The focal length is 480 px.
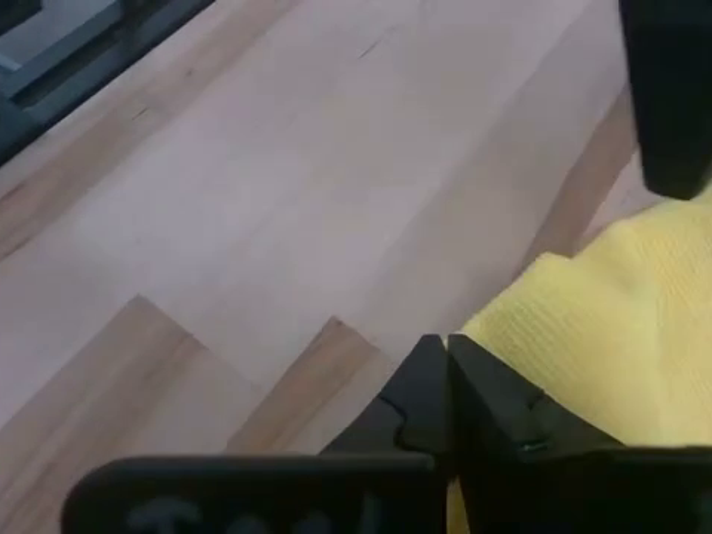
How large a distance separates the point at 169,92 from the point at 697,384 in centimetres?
17.4

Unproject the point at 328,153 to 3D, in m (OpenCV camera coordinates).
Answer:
(-0.008, -0.034, 0.147)

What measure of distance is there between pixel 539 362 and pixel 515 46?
0.376 ft

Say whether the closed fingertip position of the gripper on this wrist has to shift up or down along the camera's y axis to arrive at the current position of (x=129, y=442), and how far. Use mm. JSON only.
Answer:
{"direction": "down", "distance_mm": 22}

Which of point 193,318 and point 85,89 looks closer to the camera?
point 193,318

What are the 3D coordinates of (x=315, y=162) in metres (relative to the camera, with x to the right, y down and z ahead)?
(-0.012, -0.031, 0.146)

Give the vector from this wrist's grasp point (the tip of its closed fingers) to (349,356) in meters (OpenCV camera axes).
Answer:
(-0.021, 0.004, 0.018)

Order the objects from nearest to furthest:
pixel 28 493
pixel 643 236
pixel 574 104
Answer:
pixel 28 493 → pixel 643 236 → pixel 574 104

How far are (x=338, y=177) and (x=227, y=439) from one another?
0.255 ft

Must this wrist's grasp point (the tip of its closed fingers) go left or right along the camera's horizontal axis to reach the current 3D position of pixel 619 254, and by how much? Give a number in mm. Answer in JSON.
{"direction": "right", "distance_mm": 56}

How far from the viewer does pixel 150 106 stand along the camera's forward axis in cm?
14.9

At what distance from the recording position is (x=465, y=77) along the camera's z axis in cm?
16.0

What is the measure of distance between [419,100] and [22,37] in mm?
122

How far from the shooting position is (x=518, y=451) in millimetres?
58

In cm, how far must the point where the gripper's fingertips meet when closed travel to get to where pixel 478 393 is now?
3.3

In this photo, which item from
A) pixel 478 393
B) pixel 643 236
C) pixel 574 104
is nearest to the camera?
pixel 478 393

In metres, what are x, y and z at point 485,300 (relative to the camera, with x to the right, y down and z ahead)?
(0.037, 0.009, 0.133)

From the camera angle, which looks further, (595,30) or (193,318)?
(595,30)

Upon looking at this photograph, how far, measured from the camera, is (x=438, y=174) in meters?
0.147

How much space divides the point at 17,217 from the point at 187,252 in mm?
46

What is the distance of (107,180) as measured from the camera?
0.459ft

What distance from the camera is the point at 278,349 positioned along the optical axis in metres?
0.126

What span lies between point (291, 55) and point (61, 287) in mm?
97

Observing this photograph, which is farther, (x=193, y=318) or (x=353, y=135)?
(x=353, y=135)

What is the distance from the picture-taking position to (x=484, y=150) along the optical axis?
0.494 ft

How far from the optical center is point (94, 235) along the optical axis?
0.441ft

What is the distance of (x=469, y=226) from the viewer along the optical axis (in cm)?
14.1
